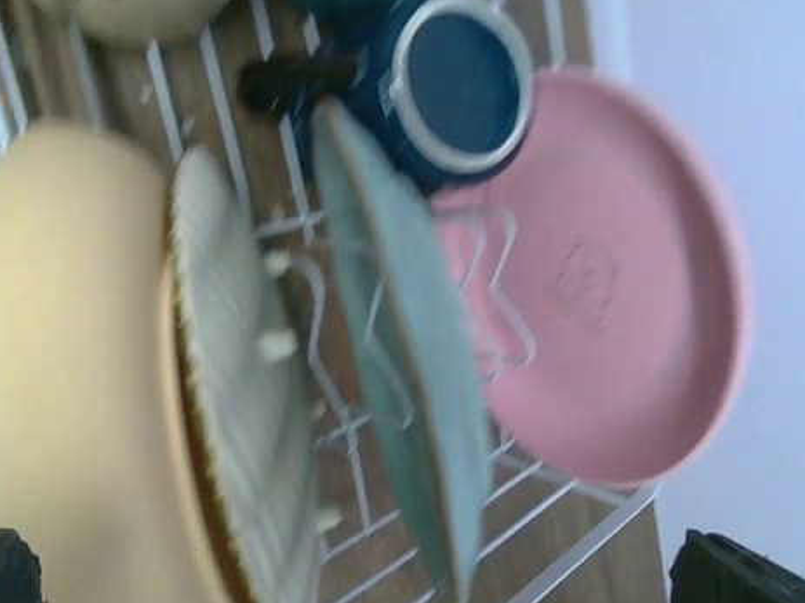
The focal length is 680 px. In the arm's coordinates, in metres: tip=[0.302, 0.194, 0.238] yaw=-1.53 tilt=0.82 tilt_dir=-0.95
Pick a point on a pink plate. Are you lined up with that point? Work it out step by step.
Pink plate: at (609, 303)
Going straight down, the gripper lands at: (149, 482)
Gap right in the image ≈ 0.245 m
Gap up in the image ≈ 0.039 m
Image right, in the arm's axes = (cos(yaw), sin(yaw)) = (cos(-1.53), sin(-1.53)) = (0.041, -0.999)
Image up, in the arm's axes = (-sin(yaw), cos(yaw)) = (0.999, 0.041)
Move = gap right × image right + gap up × image up = 0.245 × (0.041, -0.999) + 0.039 × (0.999, 0.041) = (0.049, -0.243) m
Target = tip + move = (0.302, 0.194) + (0.049, -0.243) = (0.351, -0.049) m
Distance to move = √(0.049² + (-0.243)²) = 0.248 m
Lined up (within 0.02 m)? 0.248 ≥ 0.02, so no
